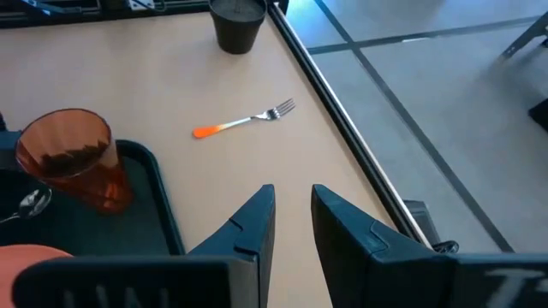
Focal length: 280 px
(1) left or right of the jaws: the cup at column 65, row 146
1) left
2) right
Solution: 1) left
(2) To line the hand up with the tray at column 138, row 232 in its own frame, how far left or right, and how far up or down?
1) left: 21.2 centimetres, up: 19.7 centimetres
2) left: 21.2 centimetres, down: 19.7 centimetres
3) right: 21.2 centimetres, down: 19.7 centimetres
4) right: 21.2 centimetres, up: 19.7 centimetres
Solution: 2) left: 21.2 centimetres, down: 19.7 centimetres
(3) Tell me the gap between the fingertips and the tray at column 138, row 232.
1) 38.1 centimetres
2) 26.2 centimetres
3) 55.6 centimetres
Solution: 1) 38.1 centimetres
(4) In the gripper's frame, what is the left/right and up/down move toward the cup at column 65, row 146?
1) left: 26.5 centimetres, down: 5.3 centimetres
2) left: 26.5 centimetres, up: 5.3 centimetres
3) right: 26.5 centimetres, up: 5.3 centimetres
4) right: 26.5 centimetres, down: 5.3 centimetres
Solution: 1) left: 26.5 centimetres, down: 5.3 centimetres
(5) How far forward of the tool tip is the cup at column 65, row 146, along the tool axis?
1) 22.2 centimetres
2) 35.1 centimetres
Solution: 1) 22.2 centimetres
